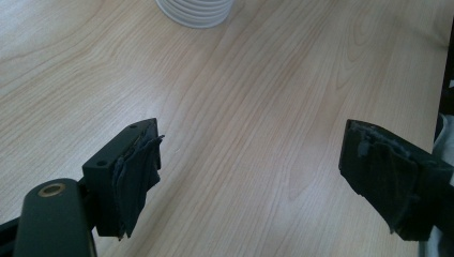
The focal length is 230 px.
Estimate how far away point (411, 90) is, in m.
0.27
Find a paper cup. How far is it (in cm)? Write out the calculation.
Location: (197, 13)
Opposite edges: (165, 13), (228, 13)
Span in pixels = 228 - 165 = 63 px
Real span: about 5.6 cm
Distance from the camera = focal length * real span / span in pixels = 230 * 5.6 / 63 = 20.4 cm
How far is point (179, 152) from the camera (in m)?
0.17
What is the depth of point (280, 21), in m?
0.24
